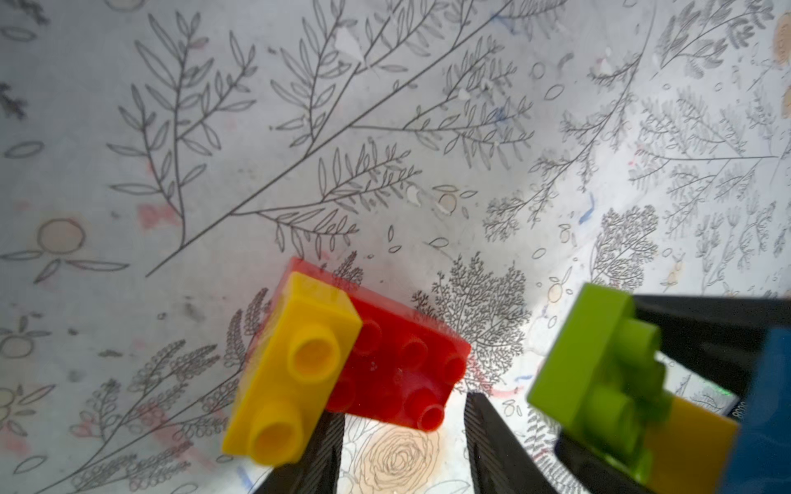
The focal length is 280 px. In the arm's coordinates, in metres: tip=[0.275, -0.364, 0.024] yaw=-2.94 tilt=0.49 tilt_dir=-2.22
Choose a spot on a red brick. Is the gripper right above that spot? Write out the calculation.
Red brick: pixel (403, 367)
Where the gripper would land: (400, 406)
Error right in the picture: about -0.003 m
Error up in the picture: about 0.020 m
Picture right, in the arm's axes = (cos(yaw), sin(yaw)) = (cos(-2.94), sin(-2.94)) = (-0.980, -0.200)
Picture up, in the arm's axes = (-sin(yaw), cos(yaw)) = (0.200, -0.980)
Move = error right * picture right + error up * picture up = -0.003 * (-0.980, -0.200) + 0.020 * (0.200, -0.980) = (0.007, -0.019) m
Target = tip + move = (0.275, -0.364) + (0.007, -0.019) = (0.282, -0.383) m
Distance to move = sqrt(0.007^2 + (-0.019)^2) = 0.02025 m
Lined up (within 0.02 m)? 0.02025 >= 0.02, so no
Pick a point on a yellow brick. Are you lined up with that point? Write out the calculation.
Yellow brick: pixel (295, 377)
Where the gripper would land: (400, 406)
Error right in the picture: about -0.032 m
Error up in the picture: about 0.034 m
Picture right, in the arm's axes = (cos(yaw), sin(yaw)) = (cos(-2.94), sin(-2.94)) = (-0.980, -0.200)
Picture up, in the arm's axes = (-sin(yaw), cos(yaw)) = (0.200, -0.980)
Move = error right * picture right + error up * picture up = -0.032 * (-0.980, -0.200) + 0.034 * (0.200, -0.980) = (0.038, -0.027) m
Target = tip + move = (0.275, -0.364) + (0.038, -0.027) = (0.313, -0.391) m
Distance to move = sqrt(0.038^2 + (-0.027)^2) = 0.047 m
Lined up (within 0.02 m)? 0.047 >= 0.02, so no
